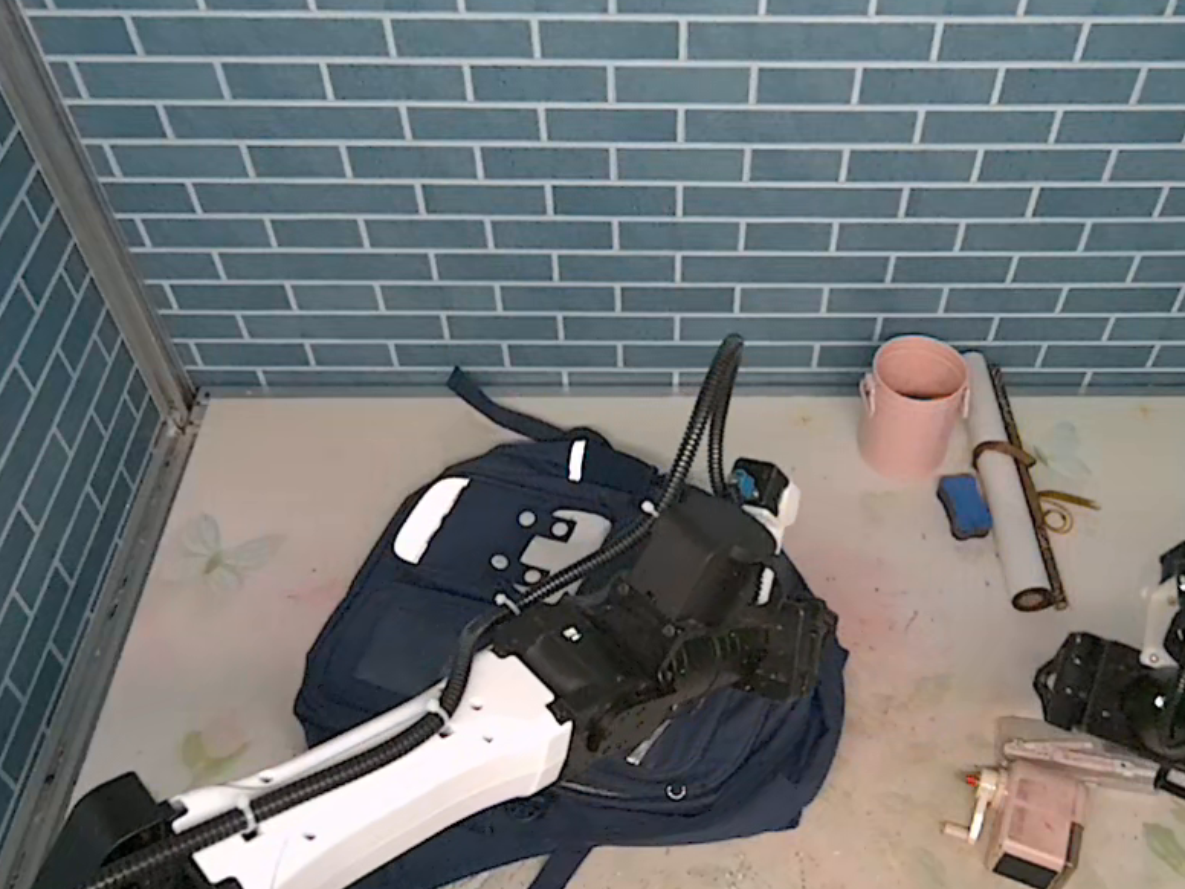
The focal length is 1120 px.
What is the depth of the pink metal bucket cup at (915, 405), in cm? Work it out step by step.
Physical size: about 14.8 cm
Edge pixels: (915, 333), (915, 477)
Apparent size = 477 - 333 = 144 px
Distance = focal length * physical size / apparent size = 1120 * 14.8 / 144 = 115.1 cm
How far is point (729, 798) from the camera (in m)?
0.878
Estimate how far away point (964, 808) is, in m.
0.939
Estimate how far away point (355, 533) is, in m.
1.099
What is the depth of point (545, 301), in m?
1.177
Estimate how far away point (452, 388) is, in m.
1.243
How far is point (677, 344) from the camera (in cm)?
122.6
